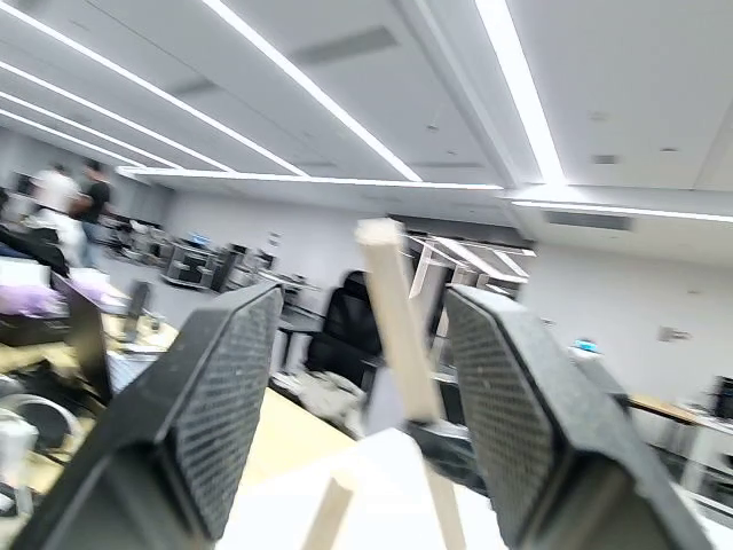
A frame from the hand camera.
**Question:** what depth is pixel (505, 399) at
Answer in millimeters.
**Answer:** 68 mm.

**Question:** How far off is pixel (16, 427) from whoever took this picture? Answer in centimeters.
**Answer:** 44.7 cm.

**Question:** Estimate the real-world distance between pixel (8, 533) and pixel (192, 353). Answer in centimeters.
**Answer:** 55.0 cm.

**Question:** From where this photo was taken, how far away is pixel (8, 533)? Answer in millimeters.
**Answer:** 371 mm.

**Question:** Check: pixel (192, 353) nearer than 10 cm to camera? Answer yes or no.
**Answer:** Yes.

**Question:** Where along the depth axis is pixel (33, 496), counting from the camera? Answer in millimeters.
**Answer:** 427 mm.

